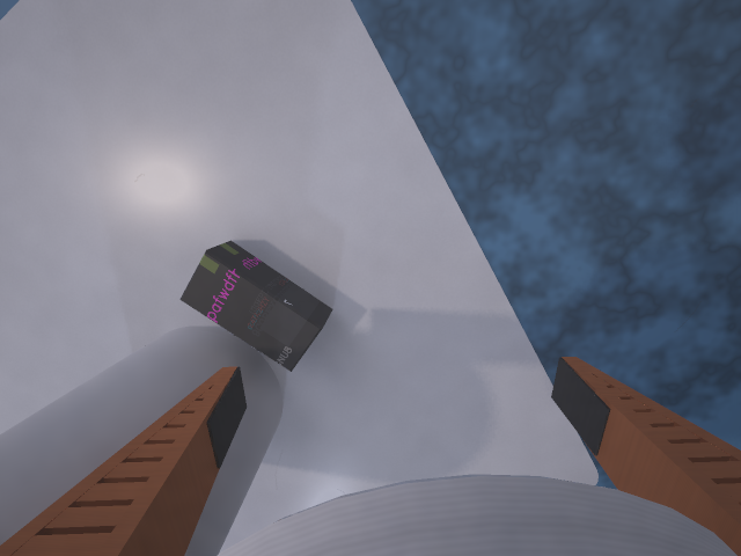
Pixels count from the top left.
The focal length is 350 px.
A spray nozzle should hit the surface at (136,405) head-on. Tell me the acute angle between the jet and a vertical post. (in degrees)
89°
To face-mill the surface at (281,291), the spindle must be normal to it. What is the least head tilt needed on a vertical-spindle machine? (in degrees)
90°
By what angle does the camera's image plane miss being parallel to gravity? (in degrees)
72°
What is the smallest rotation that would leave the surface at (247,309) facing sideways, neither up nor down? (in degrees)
90°
